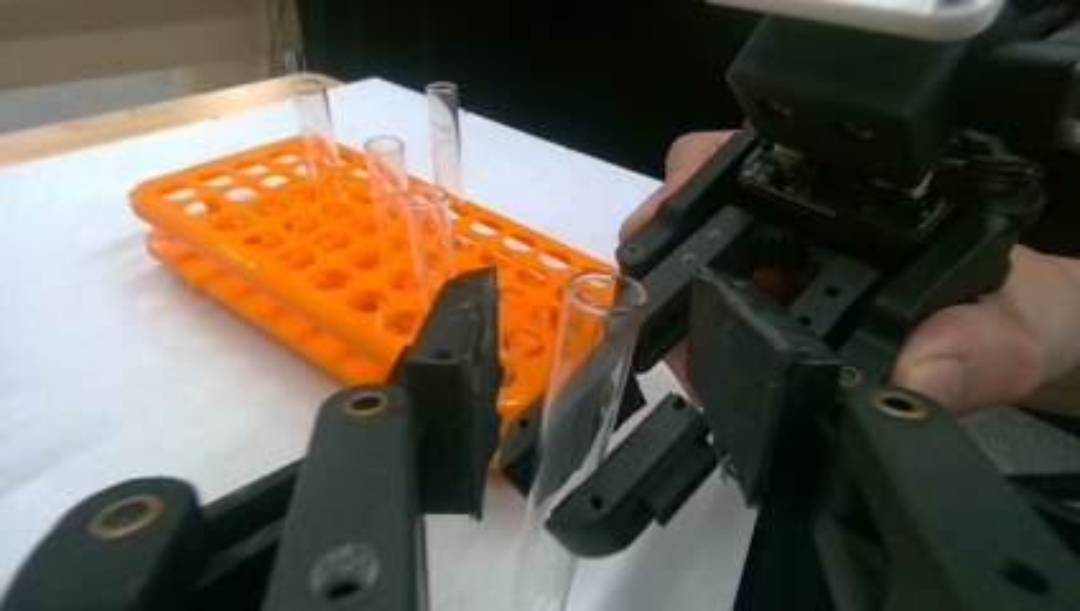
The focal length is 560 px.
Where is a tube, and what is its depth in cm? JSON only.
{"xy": [612, 314], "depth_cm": 10.4}
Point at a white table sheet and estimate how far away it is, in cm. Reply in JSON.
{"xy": [151, 388], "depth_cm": 24.6}
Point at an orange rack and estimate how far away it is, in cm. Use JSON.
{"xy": [268, 238], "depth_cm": 27.0}
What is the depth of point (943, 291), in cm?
11.5
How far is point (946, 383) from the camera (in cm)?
11.3
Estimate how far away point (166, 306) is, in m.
0.287
